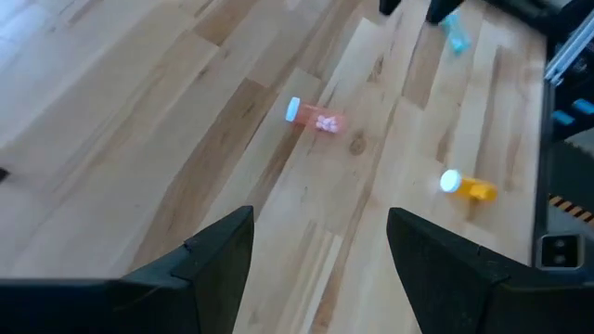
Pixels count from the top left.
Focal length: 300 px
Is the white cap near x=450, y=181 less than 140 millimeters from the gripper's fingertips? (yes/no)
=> no
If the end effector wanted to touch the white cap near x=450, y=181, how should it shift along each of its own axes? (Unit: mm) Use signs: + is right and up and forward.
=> (169, -79, 234)
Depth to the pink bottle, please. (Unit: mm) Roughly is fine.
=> 350
